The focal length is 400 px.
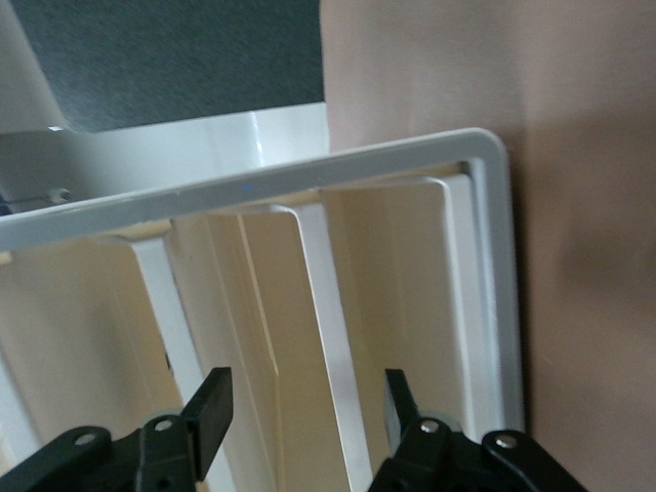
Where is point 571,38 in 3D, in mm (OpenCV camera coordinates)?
(82, -72, 134)

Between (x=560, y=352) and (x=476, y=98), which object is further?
(x=476, y=98)

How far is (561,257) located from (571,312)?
0.072 feet

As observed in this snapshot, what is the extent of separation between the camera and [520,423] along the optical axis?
198 millimetres

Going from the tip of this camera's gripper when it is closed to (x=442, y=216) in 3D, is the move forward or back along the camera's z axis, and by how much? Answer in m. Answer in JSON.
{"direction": "forward", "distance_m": 0.023}

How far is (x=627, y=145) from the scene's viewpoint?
120mm

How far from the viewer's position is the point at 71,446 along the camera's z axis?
101 millimetres

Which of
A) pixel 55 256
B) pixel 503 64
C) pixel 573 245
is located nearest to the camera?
pixel 573 245

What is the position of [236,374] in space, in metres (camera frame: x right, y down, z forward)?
(-0.060, 0.078, 0.249)

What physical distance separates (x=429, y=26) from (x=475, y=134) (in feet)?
0.35

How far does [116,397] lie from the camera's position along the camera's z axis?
0.22 meters

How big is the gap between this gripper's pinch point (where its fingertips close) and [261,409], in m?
0.19

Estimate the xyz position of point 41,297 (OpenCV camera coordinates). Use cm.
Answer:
(-13.1, 2.1, 17.8)

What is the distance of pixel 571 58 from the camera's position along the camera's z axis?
0.445 feet

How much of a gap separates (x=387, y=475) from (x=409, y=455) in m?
0.01

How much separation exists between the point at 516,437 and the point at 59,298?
202mm

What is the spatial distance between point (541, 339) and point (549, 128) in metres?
0.09

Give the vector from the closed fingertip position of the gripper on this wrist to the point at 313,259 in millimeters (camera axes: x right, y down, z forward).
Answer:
(3, -58, 3)

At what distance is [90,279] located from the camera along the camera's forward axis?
219 mm

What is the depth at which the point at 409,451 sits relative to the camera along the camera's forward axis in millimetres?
100

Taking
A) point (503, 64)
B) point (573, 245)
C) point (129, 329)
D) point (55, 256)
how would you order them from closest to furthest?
point (573, 245)
point (503, 64)
point (55, 256)
point (129, 329)

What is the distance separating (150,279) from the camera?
0.521 feet

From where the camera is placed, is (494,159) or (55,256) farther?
(55,256)

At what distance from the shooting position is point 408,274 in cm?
26.2

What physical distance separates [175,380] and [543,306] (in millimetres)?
166

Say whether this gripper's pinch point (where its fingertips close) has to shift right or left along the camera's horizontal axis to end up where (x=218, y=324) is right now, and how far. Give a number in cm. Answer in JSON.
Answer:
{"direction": "left", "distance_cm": 5.4}

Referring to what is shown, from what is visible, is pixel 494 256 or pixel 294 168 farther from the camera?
pixel 494 256
